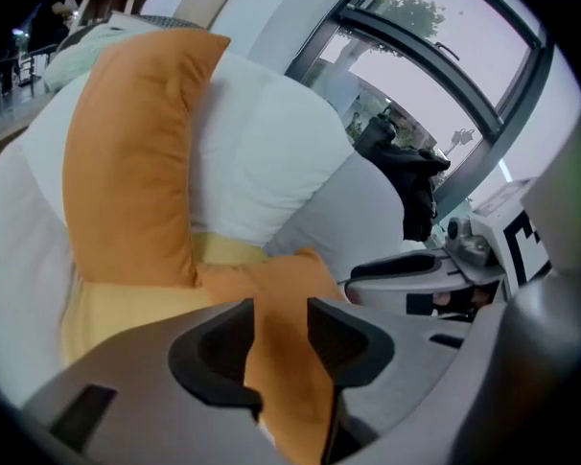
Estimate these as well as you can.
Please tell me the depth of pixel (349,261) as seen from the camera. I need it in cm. 26.0
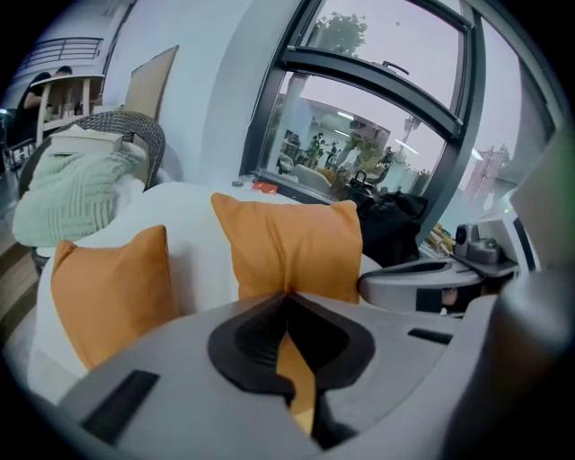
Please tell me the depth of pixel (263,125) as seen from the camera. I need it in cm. 57.2
